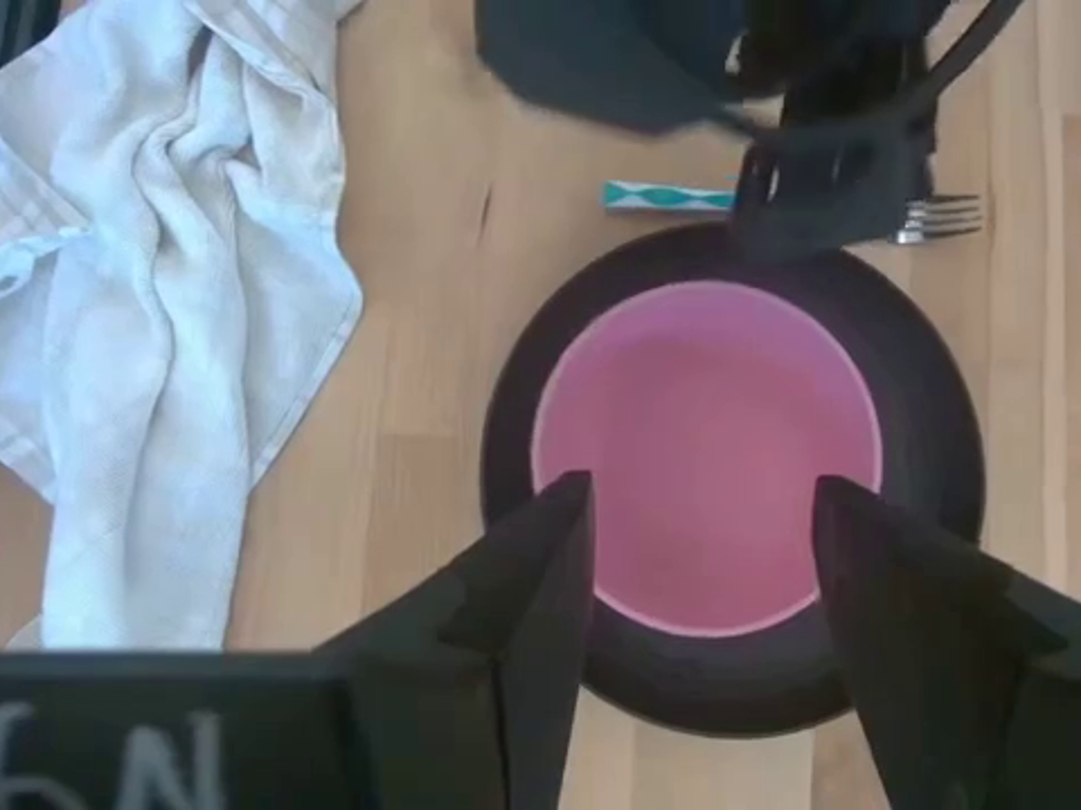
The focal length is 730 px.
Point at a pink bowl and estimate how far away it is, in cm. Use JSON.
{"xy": [708, 406], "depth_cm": 37.4}
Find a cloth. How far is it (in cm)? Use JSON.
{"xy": [147, 316], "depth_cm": 34.8}
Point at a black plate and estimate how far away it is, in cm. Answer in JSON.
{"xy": [748, 685], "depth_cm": 35.8}
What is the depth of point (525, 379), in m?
0.35
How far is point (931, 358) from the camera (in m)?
0.38
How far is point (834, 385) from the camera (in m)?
0.34
